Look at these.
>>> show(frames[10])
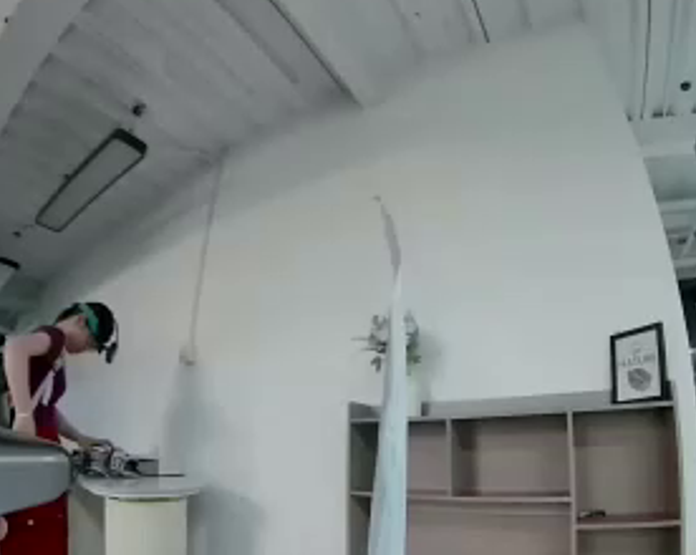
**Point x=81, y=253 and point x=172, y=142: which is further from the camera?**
Point x=81, y=253

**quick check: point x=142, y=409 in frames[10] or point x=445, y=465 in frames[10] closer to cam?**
Point x=445, y=465 in frames[10]

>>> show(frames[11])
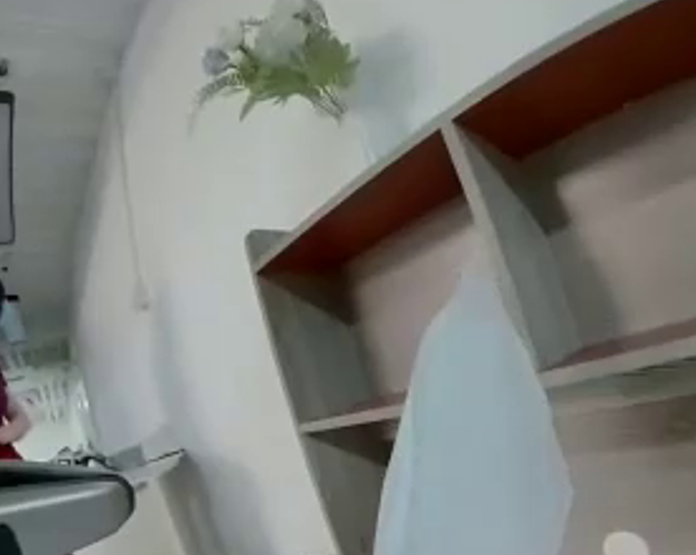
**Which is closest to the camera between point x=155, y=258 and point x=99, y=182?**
Point x=155, y=258

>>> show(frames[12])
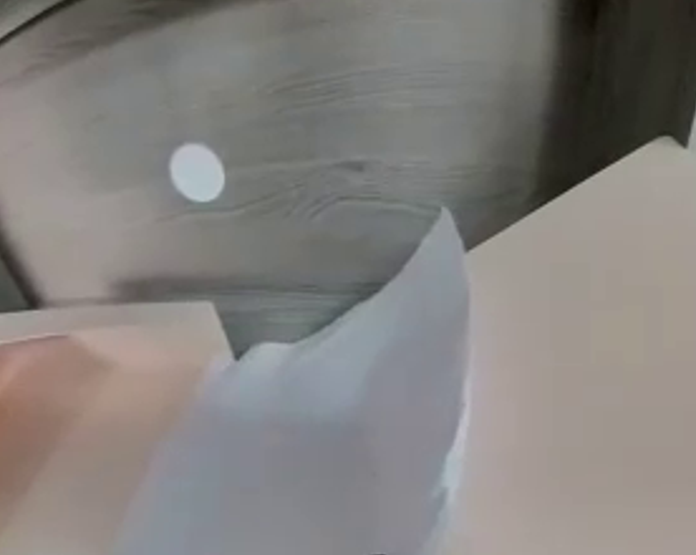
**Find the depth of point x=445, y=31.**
Around 24 centimetres

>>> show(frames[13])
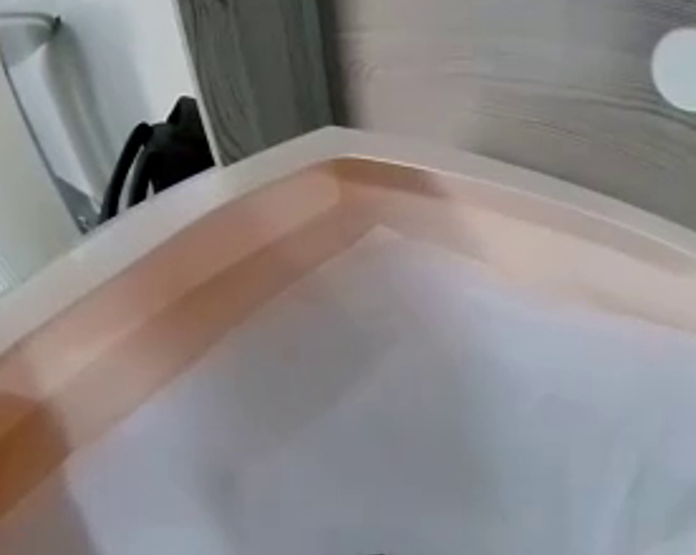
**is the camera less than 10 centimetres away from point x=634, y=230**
No

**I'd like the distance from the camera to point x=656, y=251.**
Around 13 centimetres

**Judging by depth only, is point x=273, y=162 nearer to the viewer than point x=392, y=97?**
Yes

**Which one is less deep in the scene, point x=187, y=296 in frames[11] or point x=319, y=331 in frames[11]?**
Point x=319, y=331 in frames[11]

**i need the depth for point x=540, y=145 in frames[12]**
Around 26 centimetres

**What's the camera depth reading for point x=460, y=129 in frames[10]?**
Around 154 centimetres

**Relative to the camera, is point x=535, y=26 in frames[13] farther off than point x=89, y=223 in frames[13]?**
No

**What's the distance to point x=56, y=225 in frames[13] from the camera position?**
Around 82 centimetres

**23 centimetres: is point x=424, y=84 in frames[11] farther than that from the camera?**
Yes

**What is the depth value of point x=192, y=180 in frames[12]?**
Around 32 centimetres

